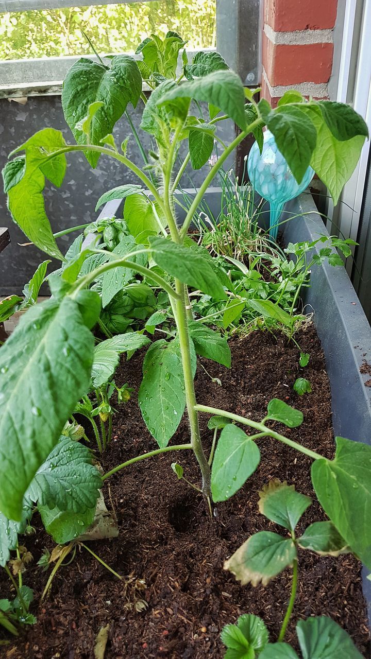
3D dist the green leaf @ (x=103, y=90) to the blue glass watering globe @ (x=274, y=179): 0.375m
depth of the hairy green stem @ (x=191, y=390): 0.559m
the green leaf @ (x=103, y=90) breadth: 0.053m
the blue glass watering globe @ (x=274, y=179) est. width: 0.082m
nearer the camera, the blue glass watering globe @ (x=274, y=179) or the green leaf @ (x=103, y=90): The green leaf
